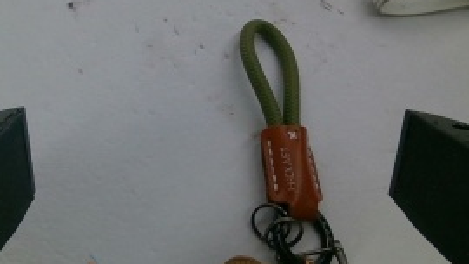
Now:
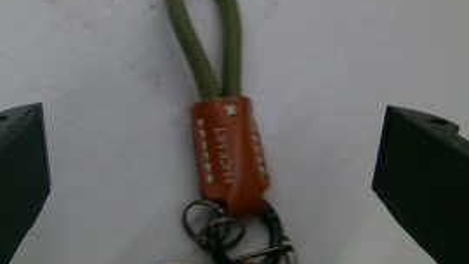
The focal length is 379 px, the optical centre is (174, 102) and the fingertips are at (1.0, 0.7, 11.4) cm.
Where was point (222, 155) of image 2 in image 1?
[286, 169]
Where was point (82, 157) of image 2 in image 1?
[170, 165]
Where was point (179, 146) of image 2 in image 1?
[249, 163]
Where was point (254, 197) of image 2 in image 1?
[310, 206]
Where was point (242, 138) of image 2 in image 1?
[301, 157]
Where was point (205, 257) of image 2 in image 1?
[269, 252]
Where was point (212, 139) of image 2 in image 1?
[278, 156]
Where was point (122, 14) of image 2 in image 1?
[203, 60]
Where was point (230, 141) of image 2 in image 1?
[292, 159]
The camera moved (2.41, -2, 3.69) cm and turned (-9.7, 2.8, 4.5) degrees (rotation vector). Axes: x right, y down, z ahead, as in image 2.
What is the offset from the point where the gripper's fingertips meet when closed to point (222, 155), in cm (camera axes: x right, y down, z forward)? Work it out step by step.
In image 1: (286, 169)
Lens distortion: small
Without the rotation = (286, 169) rotated by (9.7, -2.8, -4.5) degrees = (267, 96)
Parallax in y = 96 - 155 = -59 px
Pixels from centre = 96 - 102 = -6 px
Depth = (focal length * move down - pixels from centre * move ahead) / parallax = (379 * (-2) - (-6) * 3.69) / (-59) = (-758 - (-22.14)) / (-59) = -735.86 / (-59) = 12.5 cm
Right of the camera = (x - centre x) * depth / focal length = (222 - 174) * 12.5 / 379 = 1.6 cm
Down from the camera = (y - centre y) * depth / focal length = (155 - 102) * 12.5 / 379 = 1.7 cm
Offset = (right, down, depth) - fingertips = (1.6, 1.7, 12.5) - (1.0, 0.7, 11.4) = (0.6, 1.0, 1.1) cm
Between the fingers? maybe
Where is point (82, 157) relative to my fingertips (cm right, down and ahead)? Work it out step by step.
In image 1: (170, 165)
Lens distortion: small
Without the rotation = (170, 165) rotated by (9.7, -2.8, -4.5) degrees = (154, 101)
Parallax in x = 154 - 82 = 72 px
Pixels from centre = 154 - 174 = -20 px
Depth = (focal length * move right - pixels from centre * move ahead) / parallax = (379 * 2.41 - (-20) * 3.69) / 72 = (913.39 - (-73.8)) / 72 = 987.19 / 72 = 13.7 cm
Right of the camera = (x - centre x) * depth / focal length = (82 - 174) * 13.7 / 379 = -3.3 cm
Down from the camera = (y - centre y) * depth / focal length = (157 - 102) * 13.7 / 379 = 2.0 cm
Offset = (right, down, depth) - fingertips = (-3.3, 2.0, 13.7) - (1.0, 0.7, 11.4) = (-4.3, 1.3, 2.3) cm
Between the fingers? no
